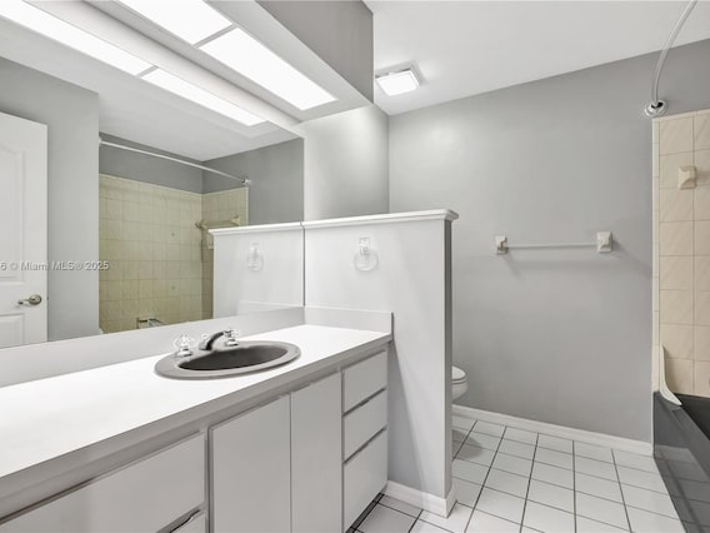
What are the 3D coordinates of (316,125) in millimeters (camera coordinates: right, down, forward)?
(-241, -880, 2233)

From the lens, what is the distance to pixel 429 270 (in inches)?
66.0

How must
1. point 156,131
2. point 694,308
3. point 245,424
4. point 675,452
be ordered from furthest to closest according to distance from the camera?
point 694,308 > point 675,452 > point 156,131 > point 245,424

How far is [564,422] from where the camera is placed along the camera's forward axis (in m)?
2.46

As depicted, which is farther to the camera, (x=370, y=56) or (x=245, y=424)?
(x=370, y=56)

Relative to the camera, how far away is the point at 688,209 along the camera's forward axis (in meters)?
2.14

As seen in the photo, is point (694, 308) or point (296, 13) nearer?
point (296, 13)

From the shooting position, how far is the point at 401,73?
241 centimetres

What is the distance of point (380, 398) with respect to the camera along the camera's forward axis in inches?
66.6

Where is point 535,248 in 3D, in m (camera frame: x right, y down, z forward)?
(1.27, -0.13, 2.54)

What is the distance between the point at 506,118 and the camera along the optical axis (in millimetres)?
2656

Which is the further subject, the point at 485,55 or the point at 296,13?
the point at 485,55

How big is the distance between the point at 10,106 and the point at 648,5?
2.78 metres

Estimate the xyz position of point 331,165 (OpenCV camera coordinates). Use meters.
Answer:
(-0.16, -0.68, 2.41)

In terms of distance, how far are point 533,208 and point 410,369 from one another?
158 centimetres

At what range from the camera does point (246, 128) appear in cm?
170

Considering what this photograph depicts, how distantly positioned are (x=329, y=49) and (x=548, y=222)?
1833 millimetres

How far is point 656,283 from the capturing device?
221 centimetres

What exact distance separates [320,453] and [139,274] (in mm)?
939

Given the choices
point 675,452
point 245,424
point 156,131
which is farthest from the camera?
point 675,452

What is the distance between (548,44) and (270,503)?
2.74m

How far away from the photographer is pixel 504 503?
177cm

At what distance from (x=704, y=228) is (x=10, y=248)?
3180mm
